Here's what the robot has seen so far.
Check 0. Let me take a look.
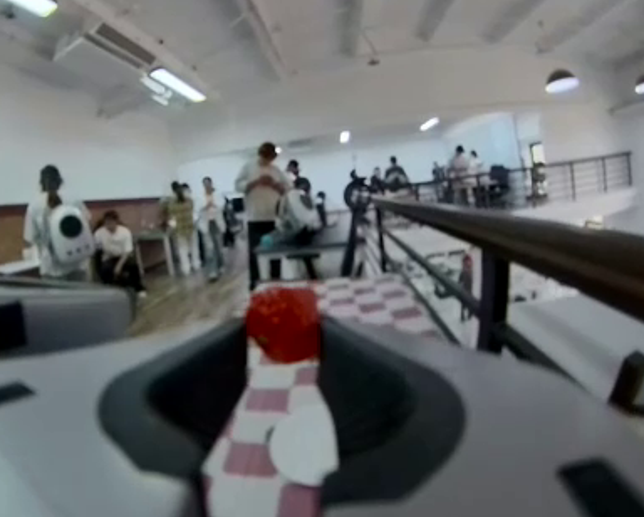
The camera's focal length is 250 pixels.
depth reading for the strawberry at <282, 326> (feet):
0.3
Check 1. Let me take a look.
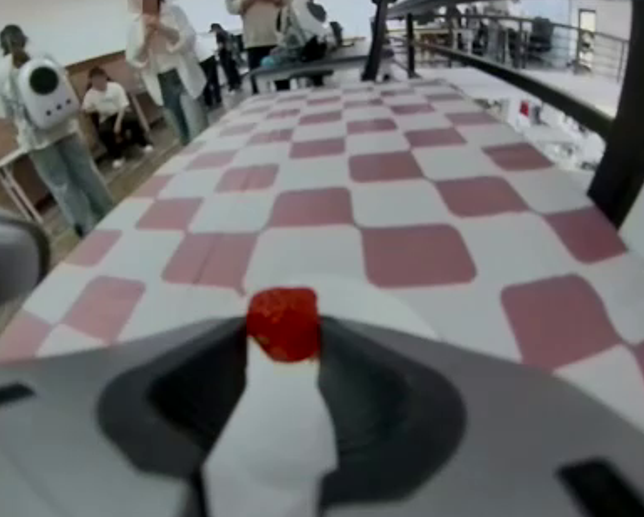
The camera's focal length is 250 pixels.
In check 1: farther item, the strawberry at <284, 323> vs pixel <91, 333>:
pixel <91, 333>
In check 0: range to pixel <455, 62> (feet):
11.7
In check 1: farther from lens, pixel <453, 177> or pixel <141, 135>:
pixel <141, 135>
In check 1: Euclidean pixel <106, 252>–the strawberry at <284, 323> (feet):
0.8
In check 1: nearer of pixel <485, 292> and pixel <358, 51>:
pixel <485, 292>
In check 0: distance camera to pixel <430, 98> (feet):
12.7
